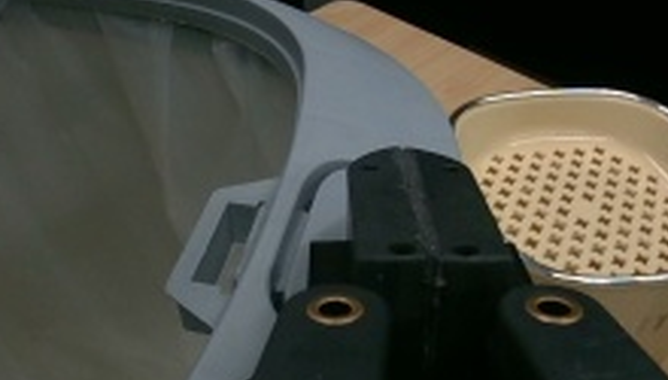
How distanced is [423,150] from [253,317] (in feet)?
0.160

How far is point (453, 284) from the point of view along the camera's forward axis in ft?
0.270

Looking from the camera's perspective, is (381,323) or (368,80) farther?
(368,80)

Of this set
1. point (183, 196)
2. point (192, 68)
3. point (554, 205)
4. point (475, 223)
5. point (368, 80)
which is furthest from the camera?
point (554, 205)

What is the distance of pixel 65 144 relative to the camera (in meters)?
0.233

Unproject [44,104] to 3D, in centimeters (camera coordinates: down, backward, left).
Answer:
(-2.8, -22.5, 9.7)

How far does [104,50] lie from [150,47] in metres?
0.017

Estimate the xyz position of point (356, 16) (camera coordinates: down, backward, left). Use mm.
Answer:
(-183, -712, -25)

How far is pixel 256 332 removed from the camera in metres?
0.086

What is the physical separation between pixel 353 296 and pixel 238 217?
0.048 meters

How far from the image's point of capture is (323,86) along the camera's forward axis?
146mm

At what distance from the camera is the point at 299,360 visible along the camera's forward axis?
2.61 inches

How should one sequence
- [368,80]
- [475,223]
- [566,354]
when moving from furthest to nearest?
[368,80], [475,223], [566,354]

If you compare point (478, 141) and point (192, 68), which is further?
point (478, 141)

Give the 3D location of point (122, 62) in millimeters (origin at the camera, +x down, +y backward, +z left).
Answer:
(-39, -209, 65)

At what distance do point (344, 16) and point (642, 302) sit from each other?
504 mm

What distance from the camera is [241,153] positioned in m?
0.203

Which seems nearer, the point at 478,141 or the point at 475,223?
the point at 475,223

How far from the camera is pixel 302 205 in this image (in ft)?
0.347

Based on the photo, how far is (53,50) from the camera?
0.213 metres

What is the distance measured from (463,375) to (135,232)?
18.8 centimetres

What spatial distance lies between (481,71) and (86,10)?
0.490 meters

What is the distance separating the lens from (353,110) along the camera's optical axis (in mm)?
141
